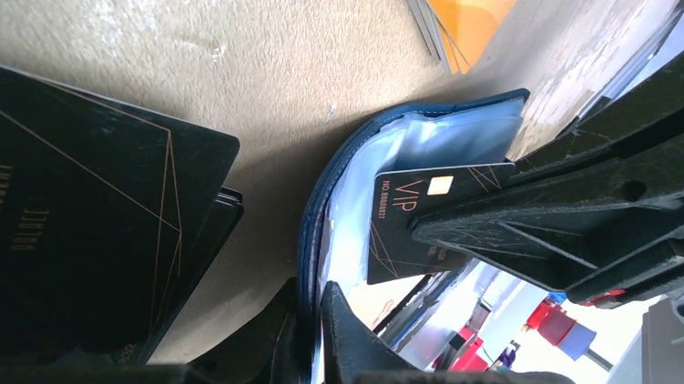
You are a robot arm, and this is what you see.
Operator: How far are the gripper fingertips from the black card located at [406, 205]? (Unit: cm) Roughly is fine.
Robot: about 5 centimeters
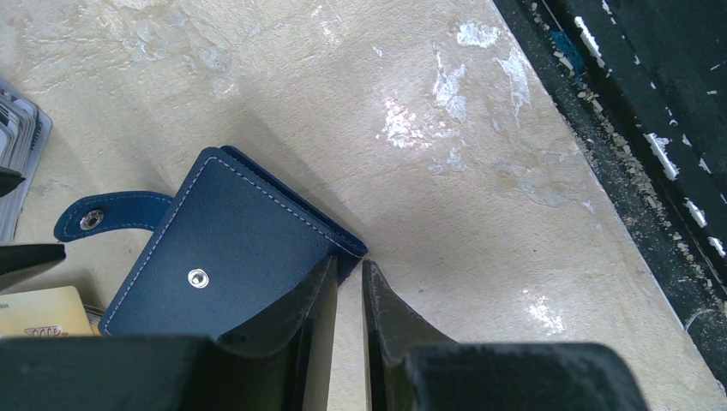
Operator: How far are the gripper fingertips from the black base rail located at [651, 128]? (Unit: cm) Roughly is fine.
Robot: about 12 centimeters
